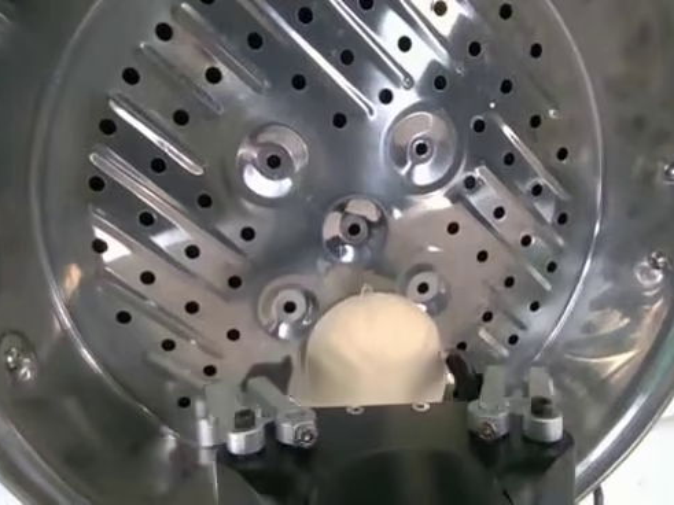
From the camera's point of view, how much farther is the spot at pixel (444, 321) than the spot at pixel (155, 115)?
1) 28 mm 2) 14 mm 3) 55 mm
3)
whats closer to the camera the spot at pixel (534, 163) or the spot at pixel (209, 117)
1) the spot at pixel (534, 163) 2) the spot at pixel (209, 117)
2)
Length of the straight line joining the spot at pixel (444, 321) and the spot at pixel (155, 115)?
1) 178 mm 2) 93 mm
1)
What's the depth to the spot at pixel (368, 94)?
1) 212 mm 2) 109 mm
1)
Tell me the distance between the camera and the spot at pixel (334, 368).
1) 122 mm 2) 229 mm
2)
